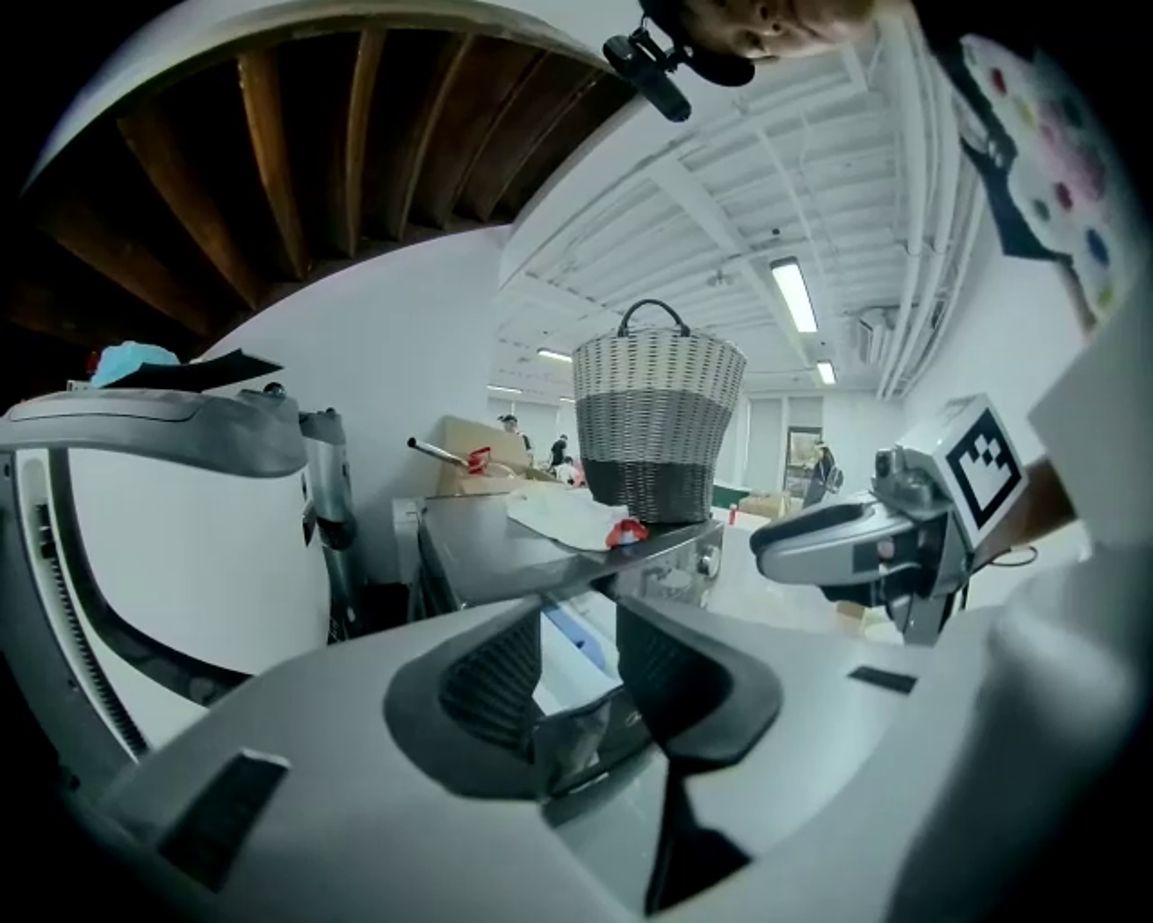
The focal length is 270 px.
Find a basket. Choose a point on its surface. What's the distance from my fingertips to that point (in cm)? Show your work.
Where the fingertips would meet: at (595, 585), depth ~ 11.0 cm
Basket: at (654, 392), depth ~ 53.2 cm
Ahead = object depth - fingertip depth = 53.2 - 11.0 = 42.2 cm
Right of the fingertips ~ 15.0 cm
Down from the fingertips ~ -19.4 cm
Total distance = sqrt(ahead**2 + right**2 + down**2) = sqrt(42.2**2 + 15.0**2 + (-19.4)**2) = 48.8 cm
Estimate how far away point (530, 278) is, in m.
2.381
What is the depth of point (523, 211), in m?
1.378
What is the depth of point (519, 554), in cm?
38.8
